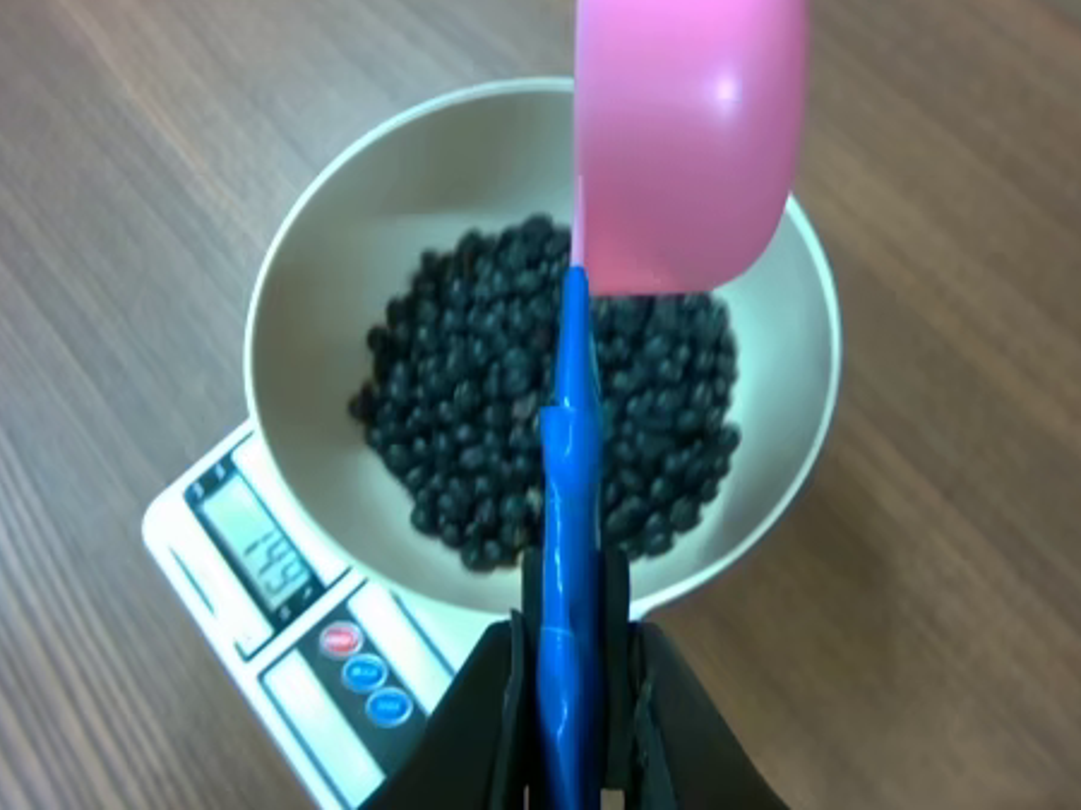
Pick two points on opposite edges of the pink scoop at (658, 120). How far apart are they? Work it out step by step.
Physical size ≈ 3.3 cm
Endpoints: (577, 120), (801, 120)
Size in the image = 801 − 577 = 224 px
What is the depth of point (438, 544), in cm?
25.2
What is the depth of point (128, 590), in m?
0.30
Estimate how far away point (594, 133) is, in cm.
10.6
